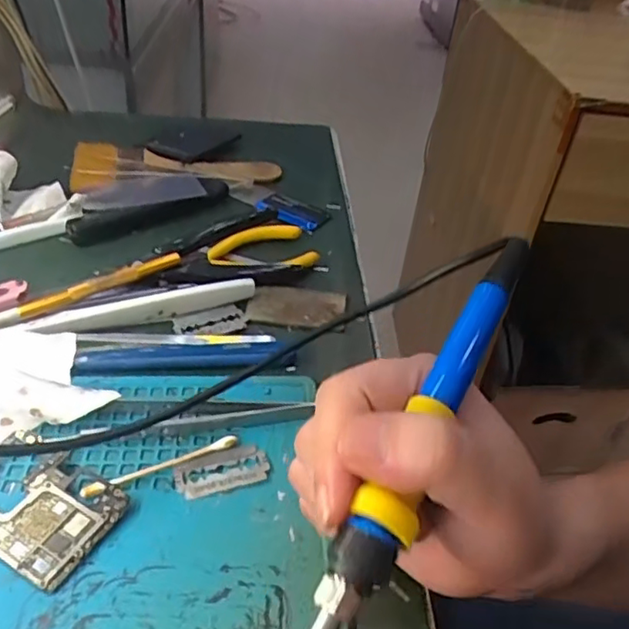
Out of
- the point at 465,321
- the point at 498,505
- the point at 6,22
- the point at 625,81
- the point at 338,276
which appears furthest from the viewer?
the point at 625,81

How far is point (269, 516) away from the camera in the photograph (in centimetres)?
26.4

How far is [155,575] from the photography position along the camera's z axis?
240 millimetres

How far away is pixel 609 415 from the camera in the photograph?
1128 mm

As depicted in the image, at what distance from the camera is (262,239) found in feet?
1.398

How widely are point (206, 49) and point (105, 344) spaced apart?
6.610 ft

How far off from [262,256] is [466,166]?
83.1 centimetres

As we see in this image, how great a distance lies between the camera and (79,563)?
0.784 feet

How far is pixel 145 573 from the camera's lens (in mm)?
240

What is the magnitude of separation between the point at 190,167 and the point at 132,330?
198mm

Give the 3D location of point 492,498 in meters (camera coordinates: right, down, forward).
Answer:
(0.053, 0.055, 0.184)

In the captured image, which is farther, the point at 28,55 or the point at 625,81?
the point at 625,81

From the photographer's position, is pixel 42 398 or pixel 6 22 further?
pixel 6 22

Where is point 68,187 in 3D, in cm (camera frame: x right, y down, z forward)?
(-18.7, -9.6, 46.4)

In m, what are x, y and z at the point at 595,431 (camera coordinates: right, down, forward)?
(0.524, 0.218, 1.142)

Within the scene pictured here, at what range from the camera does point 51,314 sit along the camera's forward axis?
339 mm

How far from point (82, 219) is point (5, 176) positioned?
0.074 metres

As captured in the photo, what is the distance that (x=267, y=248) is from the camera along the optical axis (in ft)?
1.399

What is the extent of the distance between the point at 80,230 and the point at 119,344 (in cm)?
11.4

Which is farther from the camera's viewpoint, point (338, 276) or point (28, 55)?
point (28, 55)

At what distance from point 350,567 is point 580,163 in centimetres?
64.3

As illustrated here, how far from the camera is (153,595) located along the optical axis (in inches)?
9.22

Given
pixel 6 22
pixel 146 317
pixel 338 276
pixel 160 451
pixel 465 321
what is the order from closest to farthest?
pixel 465 321 < pixel 160 451 < pixel 146 317 < pixel 338 276 < pixel 6 22
